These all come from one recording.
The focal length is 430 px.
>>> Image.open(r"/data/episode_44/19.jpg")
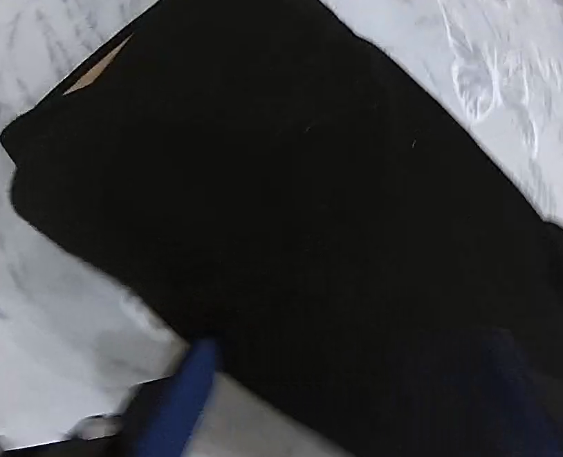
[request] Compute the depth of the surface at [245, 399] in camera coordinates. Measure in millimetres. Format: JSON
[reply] {"estimate_mm": 176}
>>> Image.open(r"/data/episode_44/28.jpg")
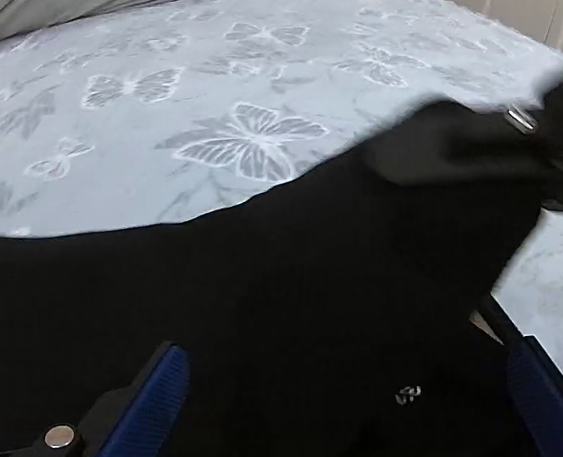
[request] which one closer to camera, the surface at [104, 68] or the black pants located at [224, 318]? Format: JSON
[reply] {"estimate": "black pants located at [224, 318]"}
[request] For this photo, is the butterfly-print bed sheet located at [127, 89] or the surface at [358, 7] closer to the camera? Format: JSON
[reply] {"estimate": "butterfly-print bed sheet located at [127, 89]"}
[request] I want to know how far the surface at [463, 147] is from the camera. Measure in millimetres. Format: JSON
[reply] {"estimate_mm": 103}
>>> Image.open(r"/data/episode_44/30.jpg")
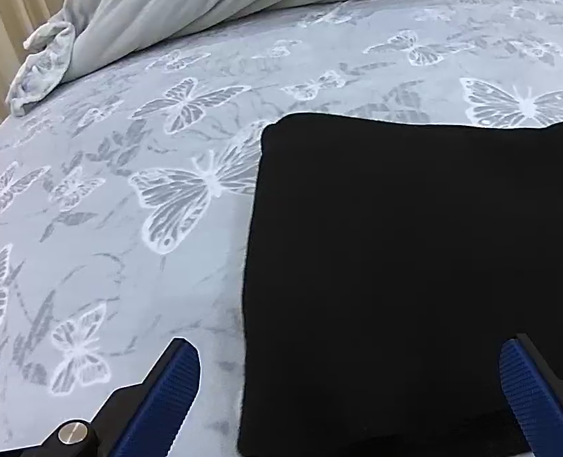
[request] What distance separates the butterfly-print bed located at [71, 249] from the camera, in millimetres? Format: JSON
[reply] {"estimate_mm": 334}
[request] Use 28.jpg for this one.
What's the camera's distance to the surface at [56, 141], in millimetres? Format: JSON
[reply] {"estimate_mm": 383}
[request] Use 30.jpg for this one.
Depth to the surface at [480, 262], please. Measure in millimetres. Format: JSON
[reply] {"estimate_mm": 170}
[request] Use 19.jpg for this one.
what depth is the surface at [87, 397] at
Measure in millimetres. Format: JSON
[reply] {"estimate_mm": 145}
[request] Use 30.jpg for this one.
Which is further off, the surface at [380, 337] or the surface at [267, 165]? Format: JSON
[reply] {"estimate": "surface at [267, 165]"}
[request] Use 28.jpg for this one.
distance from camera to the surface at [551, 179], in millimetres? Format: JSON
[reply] {"estimate_mm": 101}
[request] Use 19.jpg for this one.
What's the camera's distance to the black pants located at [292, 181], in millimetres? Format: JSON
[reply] {"estimate_mm": 194}
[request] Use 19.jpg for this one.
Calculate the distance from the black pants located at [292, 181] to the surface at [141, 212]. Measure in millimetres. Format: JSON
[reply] {"estimate_mm": 70}
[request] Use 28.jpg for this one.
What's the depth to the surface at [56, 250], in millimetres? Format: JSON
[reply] {"estimate_mm": 251}
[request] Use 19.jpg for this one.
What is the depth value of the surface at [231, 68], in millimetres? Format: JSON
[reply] {"estimate_mm": 191}
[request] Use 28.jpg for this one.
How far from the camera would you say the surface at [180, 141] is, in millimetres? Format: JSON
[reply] {"estimate_mm": 377}
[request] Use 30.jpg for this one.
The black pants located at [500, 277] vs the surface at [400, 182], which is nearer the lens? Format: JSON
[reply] {"estimate": "black pants located at [500, 277]"}
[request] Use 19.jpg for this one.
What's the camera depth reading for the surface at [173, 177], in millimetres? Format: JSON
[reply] {"estimate_mm": 170}
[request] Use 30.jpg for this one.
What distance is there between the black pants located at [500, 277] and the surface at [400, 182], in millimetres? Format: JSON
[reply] {"estimate_mm": 79}
